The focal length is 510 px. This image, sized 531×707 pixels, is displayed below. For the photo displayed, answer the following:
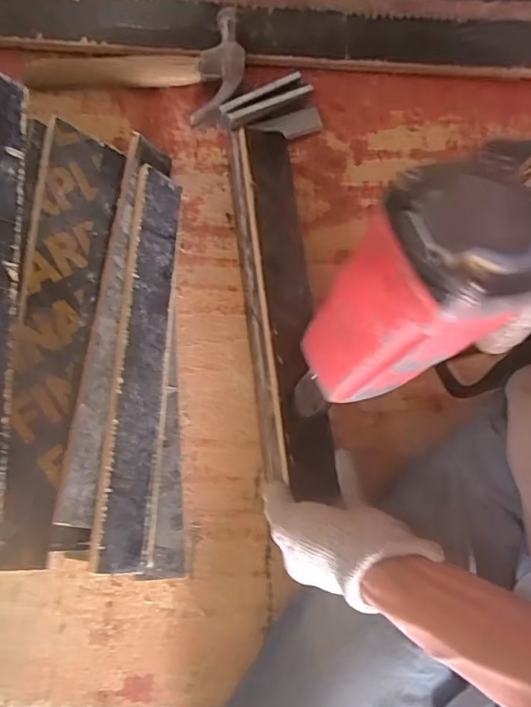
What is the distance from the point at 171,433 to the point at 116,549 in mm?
120

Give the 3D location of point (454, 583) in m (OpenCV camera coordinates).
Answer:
(0.119, 0.146, 0.323)

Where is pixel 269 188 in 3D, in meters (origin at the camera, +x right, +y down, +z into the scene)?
(0.003, -0.161, 0.523)

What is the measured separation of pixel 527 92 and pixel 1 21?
0.62 m

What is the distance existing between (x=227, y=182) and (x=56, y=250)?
22.9 cm

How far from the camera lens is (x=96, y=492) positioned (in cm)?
41.8

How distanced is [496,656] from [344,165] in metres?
0.50

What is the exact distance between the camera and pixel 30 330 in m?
0.40

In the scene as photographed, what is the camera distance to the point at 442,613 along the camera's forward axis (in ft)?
1.01

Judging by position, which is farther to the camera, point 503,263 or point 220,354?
point 220,354

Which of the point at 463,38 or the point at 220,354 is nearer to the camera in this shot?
the point at 220,354

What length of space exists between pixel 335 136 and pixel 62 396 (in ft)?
1.41

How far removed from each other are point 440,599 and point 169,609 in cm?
25.9

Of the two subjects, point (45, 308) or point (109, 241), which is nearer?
point (45, 308)

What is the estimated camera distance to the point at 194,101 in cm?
60.7

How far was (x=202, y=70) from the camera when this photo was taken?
58.5cm

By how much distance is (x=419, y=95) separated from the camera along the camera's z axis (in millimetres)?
653

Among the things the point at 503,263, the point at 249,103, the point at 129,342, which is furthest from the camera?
the point at 249,103

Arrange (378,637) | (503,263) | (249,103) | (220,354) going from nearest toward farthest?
(503,263), (378,637), (220,354), (249,103)

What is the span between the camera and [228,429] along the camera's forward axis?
1.669ft

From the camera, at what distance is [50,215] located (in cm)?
42.8

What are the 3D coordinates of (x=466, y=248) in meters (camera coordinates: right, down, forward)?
(0.086, -0.044, 0.231)

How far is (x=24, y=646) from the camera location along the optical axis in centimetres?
43.2
